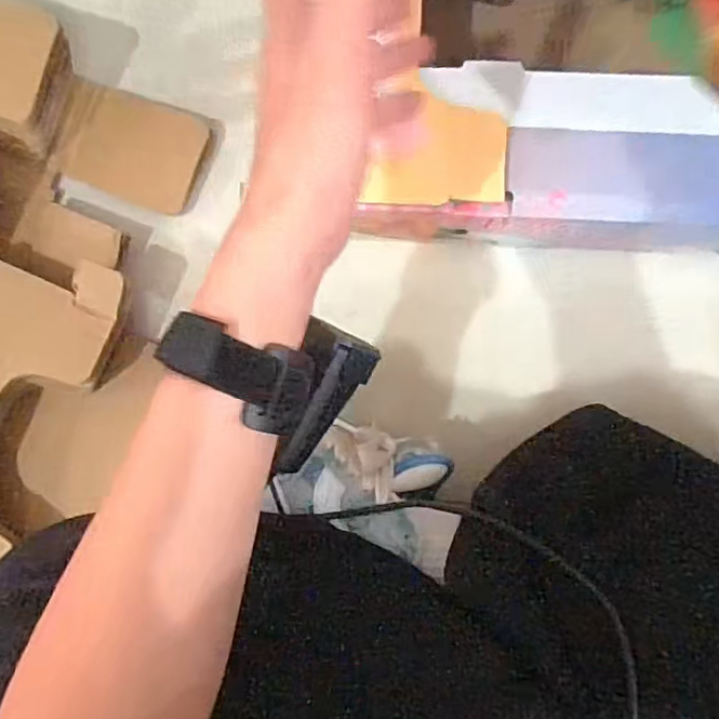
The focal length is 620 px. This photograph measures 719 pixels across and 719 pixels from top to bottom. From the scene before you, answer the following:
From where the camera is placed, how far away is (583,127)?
393 millimetres

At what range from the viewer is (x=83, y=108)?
1.715 ft

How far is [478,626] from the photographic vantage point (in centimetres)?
41.1

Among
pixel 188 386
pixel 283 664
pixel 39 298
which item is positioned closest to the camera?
pixel 188 386

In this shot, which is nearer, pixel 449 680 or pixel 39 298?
pixel 449 680

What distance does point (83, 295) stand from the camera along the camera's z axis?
466mm

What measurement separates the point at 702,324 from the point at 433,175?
10.13 inches

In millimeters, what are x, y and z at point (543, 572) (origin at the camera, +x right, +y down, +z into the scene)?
(127, 148, 422)

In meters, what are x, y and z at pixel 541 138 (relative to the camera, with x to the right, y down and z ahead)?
(0.114, -0.136, 0.397)

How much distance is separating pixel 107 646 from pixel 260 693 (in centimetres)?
16.8

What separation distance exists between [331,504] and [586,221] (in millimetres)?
254

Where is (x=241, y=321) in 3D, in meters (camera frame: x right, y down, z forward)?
(-0.045, -0.013, 0.239)

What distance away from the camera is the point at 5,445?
1.591ft

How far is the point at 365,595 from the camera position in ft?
1.322

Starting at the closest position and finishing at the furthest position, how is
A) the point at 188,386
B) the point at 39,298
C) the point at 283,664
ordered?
the point at 188,386 → the point at 283,664 → the point at 39,298

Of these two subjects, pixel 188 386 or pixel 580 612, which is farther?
pixel 580 612

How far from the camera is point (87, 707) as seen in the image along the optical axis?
222 mm

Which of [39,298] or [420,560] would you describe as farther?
[39,298]

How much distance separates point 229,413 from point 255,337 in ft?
0.103

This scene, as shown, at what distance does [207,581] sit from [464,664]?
0.766ft

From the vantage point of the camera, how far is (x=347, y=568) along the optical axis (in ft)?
1.327

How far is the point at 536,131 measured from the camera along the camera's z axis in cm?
39.6

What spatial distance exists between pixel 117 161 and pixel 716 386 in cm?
52.4
